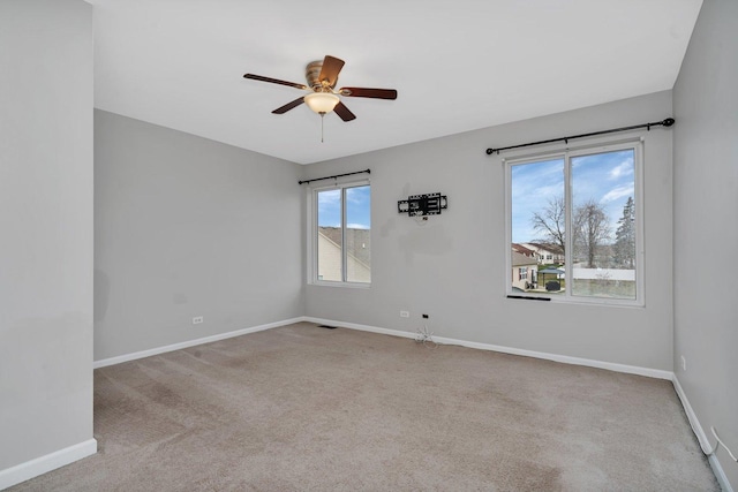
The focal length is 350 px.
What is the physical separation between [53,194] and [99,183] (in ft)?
6.78

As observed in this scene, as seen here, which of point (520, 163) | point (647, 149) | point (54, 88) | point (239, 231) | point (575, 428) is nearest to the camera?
point (54, 88)

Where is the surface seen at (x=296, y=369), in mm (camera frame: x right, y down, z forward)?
(-756, 1294, 3664)

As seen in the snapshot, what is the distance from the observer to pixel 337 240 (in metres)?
5.91

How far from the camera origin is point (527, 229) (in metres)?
4.15

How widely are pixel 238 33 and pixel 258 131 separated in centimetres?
206

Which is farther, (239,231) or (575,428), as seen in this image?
(239,231)

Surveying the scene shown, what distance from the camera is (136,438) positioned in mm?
2326

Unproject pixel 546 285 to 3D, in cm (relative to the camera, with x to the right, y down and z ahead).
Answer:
(202, 45, 399)

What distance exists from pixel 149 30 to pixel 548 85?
3296 mm

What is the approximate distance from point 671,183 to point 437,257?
2.50 meters

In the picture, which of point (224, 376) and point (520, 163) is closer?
point (224, 376)

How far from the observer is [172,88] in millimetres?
3256

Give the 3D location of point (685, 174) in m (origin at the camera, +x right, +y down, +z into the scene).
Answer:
(2.48, -0.56, 2.73)

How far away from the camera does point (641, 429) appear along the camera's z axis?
2.41m

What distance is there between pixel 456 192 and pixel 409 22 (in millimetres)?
2510

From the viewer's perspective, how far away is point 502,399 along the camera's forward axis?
290 cm

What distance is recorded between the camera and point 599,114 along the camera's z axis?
362 centimetres

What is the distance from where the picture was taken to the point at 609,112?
356 cm

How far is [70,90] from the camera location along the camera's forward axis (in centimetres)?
207

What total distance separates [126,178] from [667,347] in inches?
230

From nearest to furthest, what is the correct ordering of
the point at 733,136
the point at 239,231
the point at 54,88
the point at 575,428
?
the point at 733,136 < the point at 54,88 < the point at 575,428 < the point at 239,231

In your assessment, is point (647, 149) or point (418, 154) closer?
point (647, 149)
